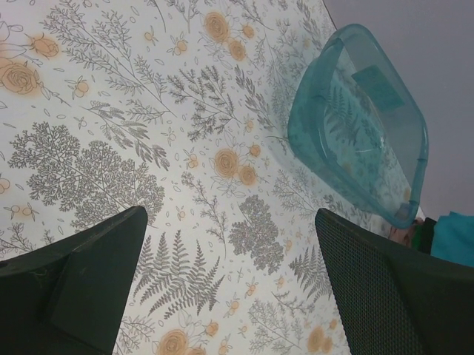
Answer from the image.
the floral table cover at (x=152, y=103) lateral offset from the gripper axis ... Left 9.0 cm.
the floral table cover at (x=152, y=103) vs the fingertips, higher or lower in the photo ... Higher.
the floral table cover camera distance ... 33.1 cm.
